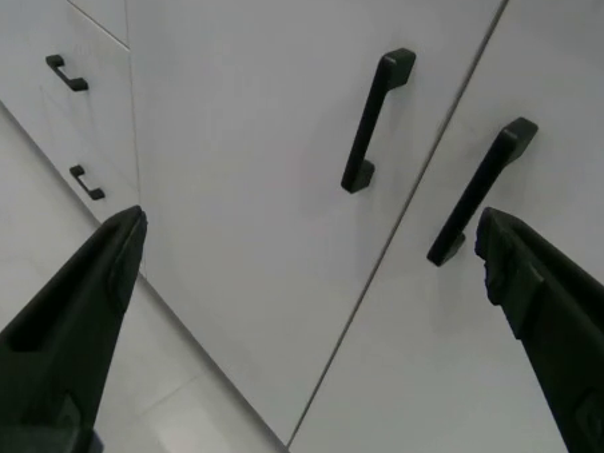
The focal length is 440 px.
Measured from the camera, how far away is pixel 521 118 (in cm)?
22.2

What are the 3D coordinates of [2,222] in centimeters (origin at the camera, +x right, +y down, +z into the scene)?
(-67.3, -0.9, 93.6)

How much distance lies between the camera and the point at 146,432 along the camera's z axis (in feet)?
2.317

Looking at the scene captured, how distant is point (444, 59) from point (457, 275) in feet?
0.440

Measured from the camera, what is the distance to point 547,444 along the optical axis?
0.284 meters

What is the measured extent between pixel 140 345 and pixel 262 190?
547mm

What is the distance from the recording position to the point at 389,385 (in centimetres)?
38.2

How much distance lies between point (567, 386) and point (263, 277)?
398 millimetres

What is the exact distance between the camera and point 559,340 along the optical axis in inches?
3.47

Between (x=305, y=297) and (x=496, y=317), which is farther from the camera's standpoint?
(x=305, y=297)

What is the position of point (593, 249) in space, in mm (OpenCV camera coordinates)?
(144, 11, 221)

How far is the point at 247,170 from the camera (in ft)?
1.369

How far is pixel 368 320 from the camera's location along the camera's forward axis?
37.0 centimetres

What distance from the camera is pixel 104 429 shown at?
70.0cm

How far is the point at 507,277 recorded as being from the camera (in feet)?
0.357

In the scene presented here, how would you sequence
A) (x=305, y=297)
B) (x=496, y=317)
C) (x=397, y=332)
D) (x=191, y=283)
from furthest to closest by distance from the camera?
(x=191, y=283)
(x=305, y=297)
(x=397, y=332)
(x=496, y=317)

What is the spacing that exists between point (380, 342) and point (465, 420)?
8.5 centimetres

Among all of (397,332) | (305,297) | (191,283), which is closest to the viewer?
(397,332)

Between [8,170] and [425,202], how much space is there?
3.662 ft

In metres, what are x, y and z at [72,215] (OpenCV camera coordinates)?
(-0.534, -0.025, 0.982)

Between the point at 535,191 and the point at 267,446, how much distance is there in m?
0.650

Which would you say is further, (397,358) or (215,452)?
(215,452)

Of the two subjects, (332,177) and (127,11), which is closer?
(332,177)
